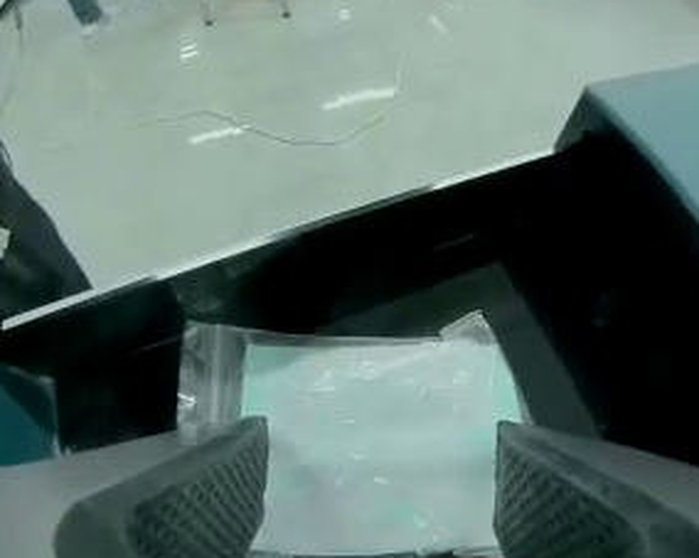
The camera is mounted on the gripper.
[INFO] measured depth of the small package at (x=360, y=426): 0.13 m
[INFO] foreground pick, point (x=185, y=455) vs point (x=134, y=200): point (x=185, y=455)
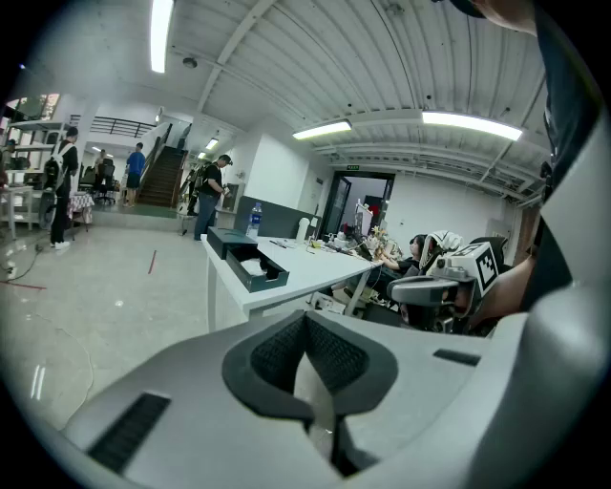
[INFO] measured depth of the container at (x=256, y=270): 0.46 m
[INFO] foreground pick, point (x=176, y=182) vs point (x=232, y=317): point (x=232, y=317)
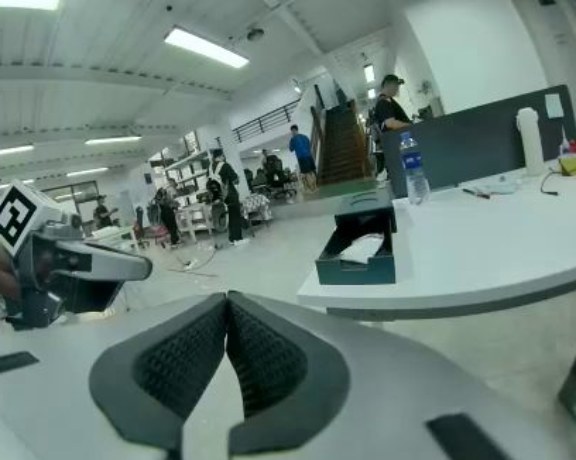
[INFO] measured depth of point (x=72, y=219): 0.17 m
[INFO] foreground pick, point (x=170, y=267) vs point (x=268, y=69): point (x=170, y=267)
